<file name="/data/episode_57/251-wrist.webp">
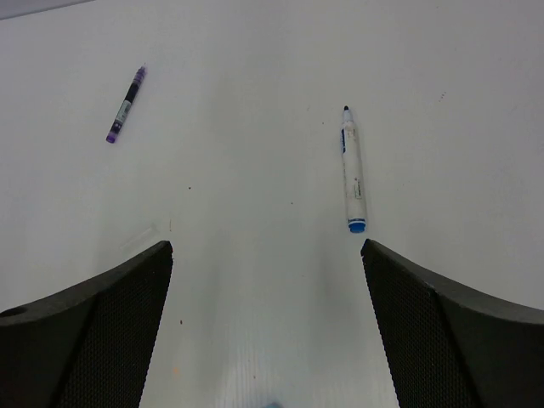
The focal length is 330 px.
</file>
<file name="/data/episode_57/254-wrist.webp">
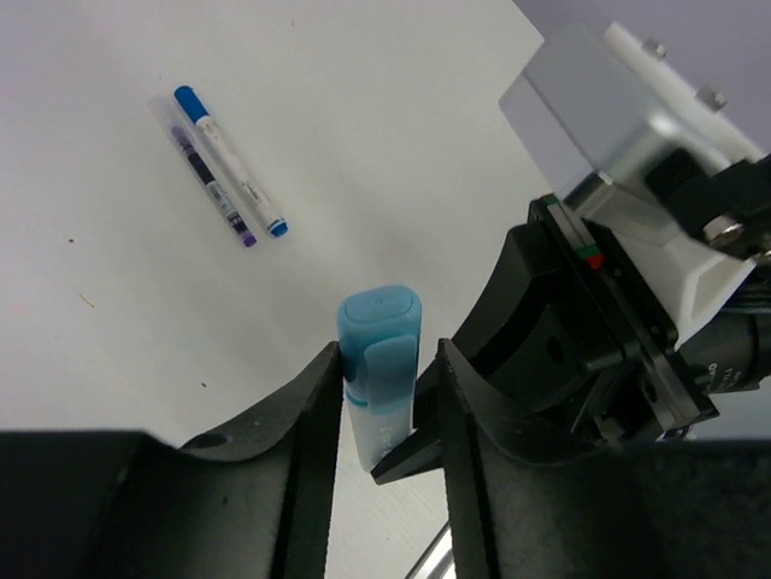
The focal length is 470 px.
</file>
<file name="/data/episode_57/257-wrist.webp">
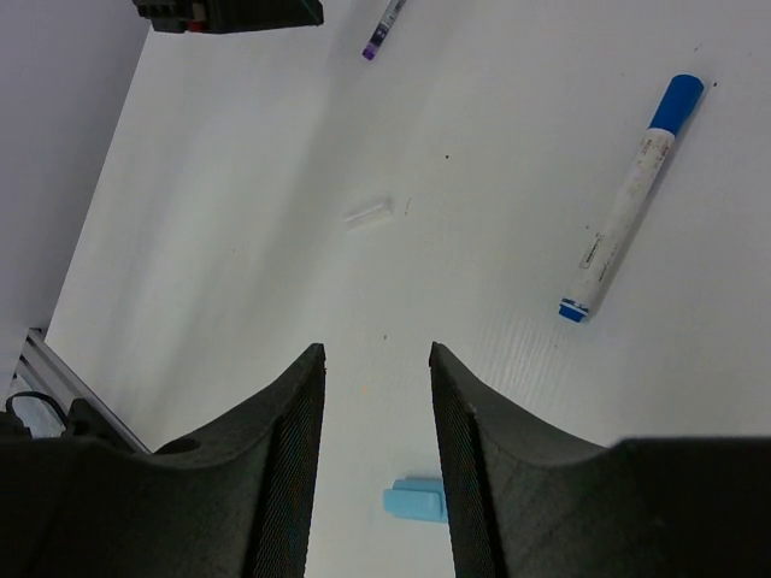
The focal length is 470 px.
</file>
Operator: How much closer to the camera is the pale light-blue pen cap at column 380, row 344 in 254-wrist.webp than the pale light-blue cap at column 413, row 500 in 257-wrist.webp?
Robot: 16.4 cm
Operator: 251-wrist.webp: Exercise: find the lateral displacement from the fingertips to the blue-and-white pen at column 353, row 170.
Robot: 8.4 cm to the right
